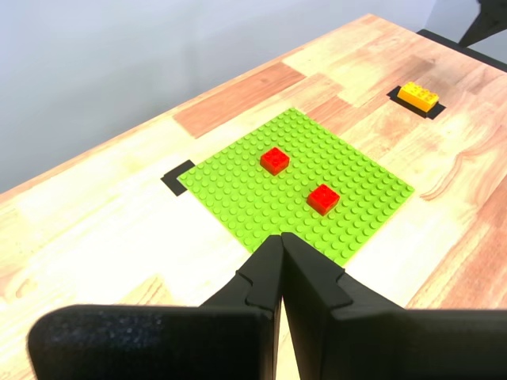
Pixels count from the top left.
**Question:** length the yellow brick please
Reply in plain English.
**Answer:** About 6.7 cm, I think.

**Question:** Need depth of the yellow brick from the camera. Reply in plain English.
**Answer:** That's 58.2 cm.

